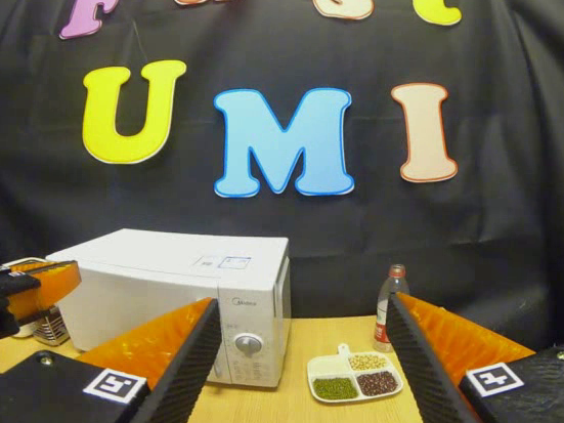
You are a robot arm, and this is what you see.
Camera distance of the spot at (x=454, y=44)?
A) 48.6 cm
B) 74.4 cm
B) 74.4 cm
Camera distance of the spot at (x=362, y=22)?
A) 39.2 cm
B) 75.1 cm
B) 75.1 cm
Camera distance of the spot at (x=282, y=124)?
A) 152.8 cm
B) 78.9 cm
B) 78.9 cm
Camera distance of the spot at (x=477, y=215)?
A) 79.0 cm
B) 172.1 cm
A) 79.0 cm
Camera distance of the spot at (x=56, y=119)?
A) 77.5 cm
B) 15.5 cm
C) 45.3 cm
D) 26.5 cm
A) 77.5 cm
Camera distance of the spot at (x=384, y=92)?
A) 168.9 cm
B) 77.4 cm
B) 77.4 cm
